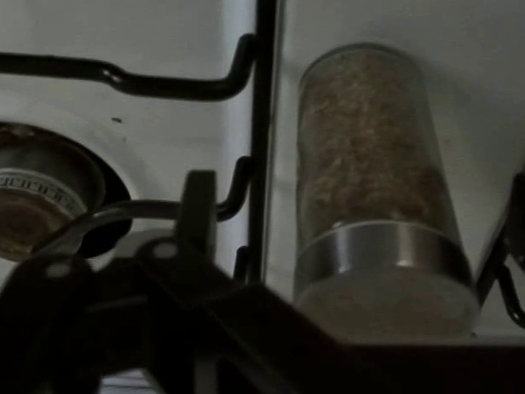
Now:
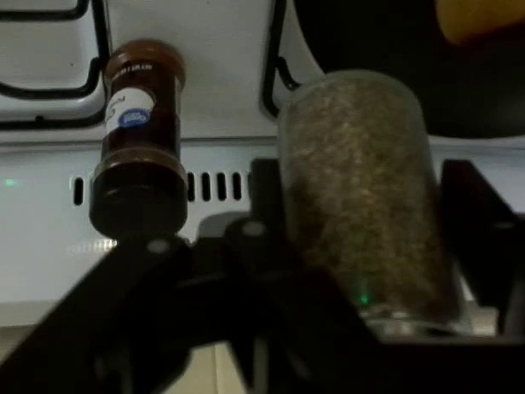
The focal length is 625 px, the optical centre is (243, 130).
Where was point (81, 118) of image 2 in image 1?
hidden
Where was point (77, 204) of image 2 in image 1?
out of view
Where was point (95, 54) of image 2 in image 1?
hidden
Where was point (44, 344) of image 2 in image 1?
on the gripper
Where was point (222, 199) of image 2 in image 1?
out of view
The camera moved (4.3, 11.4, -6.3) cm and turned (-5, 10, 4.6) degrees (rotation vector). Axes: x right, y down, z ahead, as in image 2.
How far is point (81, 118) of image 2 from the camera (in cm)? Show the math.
Same point in image 1: hidden, so can't triangulate
Estimated depth ≈ 43.0 cm
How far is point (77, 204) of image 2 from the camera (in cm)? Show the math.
Same point in image 1: out of view, so can't triangulate
Estimated depth ≈ 42.7 cm
